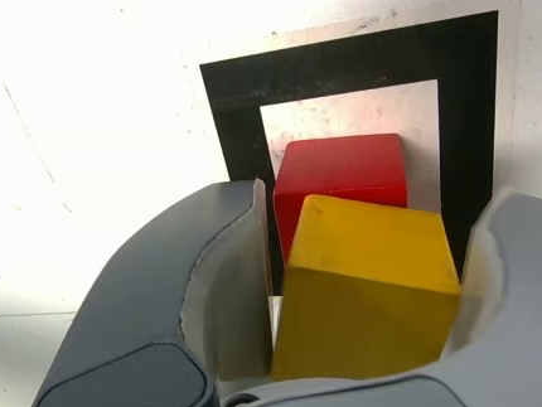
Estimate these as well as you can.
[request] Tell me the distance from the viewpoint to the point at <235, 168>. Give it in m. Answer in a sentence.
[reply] The estimated depth of the point at <235, 168> from the camera is 0.193 m.
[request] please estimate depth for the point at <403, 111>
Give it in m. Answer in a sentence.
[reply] The camera is separated from the point at <403, 111> by 0.173 m.
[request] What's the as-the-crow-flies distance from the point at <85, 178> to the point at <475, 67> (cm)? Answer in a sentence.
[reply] The vector from the point at <85, 178> to the point at <475, 67> has a length of 15.4 cm.
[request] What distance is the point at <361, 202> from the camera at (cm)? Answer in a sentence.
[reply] From where the picture was taken, the point at <361, 202> is about 14.3 cm away.
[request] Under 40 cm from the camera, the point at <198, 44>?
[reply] yes
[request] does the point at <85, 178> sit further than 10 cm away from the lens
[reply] yes
